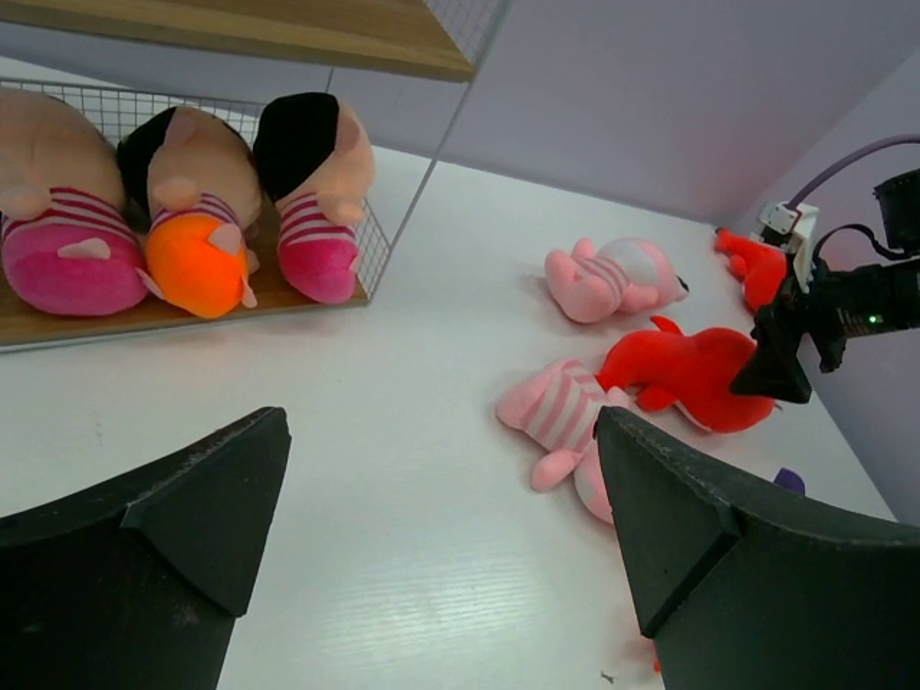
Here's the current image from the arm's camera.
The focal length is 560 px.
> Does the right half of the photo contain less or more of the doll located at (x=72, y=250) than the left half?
Less.
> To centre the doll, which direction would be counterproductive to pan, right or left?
Right.
